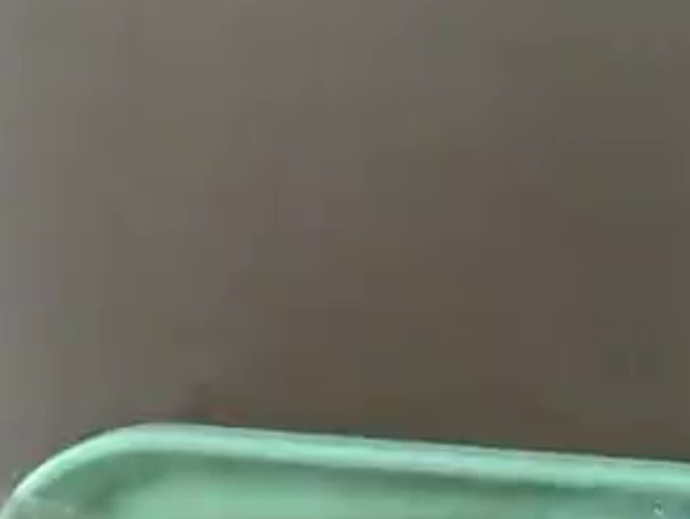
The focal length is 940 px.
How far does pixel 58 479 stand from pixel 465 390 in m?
0.070

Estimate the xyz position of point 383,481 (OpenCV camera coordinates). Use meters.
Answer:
(0.006, 0.037, 0.151)

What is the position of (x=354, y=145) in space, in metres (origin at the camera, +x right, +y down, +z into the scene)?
(0.001, -0.017, 0.147)

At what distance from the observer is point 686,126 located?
14.0cm

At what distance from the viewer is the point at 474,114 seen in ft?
0.471

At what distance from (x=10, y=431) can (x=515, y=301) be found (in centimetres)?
9.1

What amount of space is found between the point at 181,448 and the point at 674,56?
3.77 inches

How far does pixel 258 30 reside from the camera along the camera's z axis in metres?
0.146

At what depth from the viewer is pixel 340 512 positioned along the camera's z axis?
15.4 cm

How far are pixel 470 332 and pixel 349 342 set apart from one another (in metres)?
0.019

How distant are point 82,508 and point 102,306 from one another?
0.116 ft

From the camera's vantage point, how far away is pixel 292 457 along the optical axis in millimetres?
147

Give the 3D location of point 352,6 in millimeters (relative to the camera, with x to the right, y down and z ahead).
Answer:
(1, -37, 143)

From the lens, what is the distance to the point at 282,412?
155 mm

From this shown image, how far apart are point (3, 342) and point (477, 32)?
9.4 cm

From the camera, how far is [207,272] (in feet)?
0.502

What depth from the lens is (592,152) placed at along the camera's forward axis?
0.466ft

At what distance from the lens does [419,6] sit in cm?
14.2
